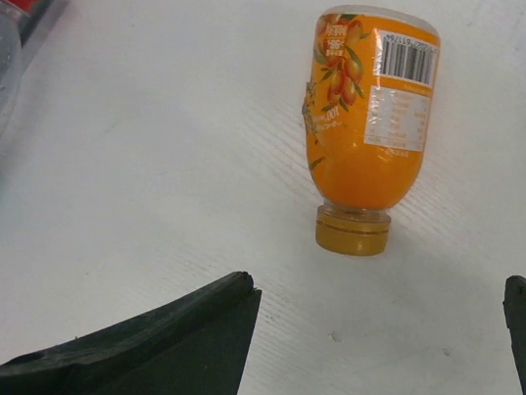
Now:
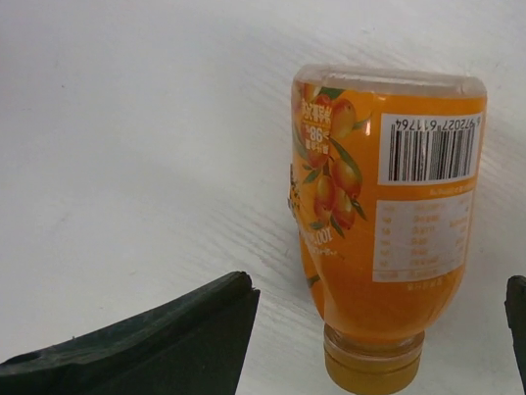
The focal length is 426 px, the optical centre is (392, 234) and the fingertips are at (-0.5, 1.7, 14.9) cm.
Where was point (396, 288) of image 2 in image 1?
[378, 150]
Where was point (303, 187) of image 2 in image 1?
[319, 85]
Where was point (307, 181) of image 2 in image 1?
[323, 80]
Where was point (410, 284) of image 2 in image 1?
[388, 149]
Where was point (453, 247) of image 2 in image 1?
[415, 132]
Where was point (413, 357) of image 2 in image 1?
[383, 228]
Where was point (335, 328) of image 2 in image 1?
[327, 203]
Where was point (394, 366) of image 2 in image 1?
[370, 229]
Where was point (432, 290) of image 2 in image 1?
[401, 160]
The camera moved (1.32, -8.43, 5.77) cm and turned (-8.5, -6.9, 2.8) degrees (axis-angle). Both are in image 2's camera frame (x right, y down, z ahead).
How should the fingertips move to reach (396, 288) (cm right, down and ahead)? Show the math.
In image 1: (378, 150)
Lens distortion: small
With the camera's turn undone = (378, 150) rotated by (8.5, 6.9, -2.8) degrees = (424, 81)
Parallax in y = 81 - 288 = -207 px
Pixels from centre = 81 - 234 = -153 px
Depth = (focal length × move down - pixels from centre × move ahead) / parallax = (426 × (-8.43) - (-153) × 5.77) / (-207) = (-3591.18 - (-882.81)) / (-207) = -2708.37 / (-207) = 13.1 cm
Right of the camera = (x - centre x) × depth / focal length = (396 - 392) × 13.1 / 426 = 0.1 cm
Down from the camera = (y - centre y) × depth / focal length = (288 - 234) × 13.1 / 426 = 1.7 cm
From the fingertips = (right, down, depth) - fingertips = (0.1, 1.7, 13.1) - (-0.5, 1.7, 14.9) = (0.6, 0.0, -1.8) cm
Between the fingers? maybe
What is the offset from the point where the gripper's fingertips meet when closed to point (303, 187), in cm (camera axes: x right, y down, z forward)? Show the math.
In image 1: (319, 85)
Lens distortion: small
With the camera's turn undone = (319, 85) rotated by (8.5, 6.9, -2.8) degrees = (359, 15)
Parallax in y = 15 - 187 = -172 px
Pixels from centre = 15 - 234 = -219 px
Depth = (focal length × move down - pixels from centre × move ahead) / parallax = (426 × (-8.43) - (-219) × 5.77) / (-172) = (-3591.18 - (-1263.63)) / (-172) = -2327.55 / (-172) = 13.5 cm
Right of the camera = (x - centre x) × depth / focal length = (303 - 392) × 13.5 / 426 = -2.8 cm
Down from the camera = (y - centre y) × depth / focal length = (187 - 234) × 13.5 / 426 = -1.5 cm
From the fingertips = (right, down, depth) - fingertips = (-2.8, -1.5, 13.5) - (-0.5, 1.7, 14.9) = (-2.3, -3.2, -1.4) cm
Between the fingers? no
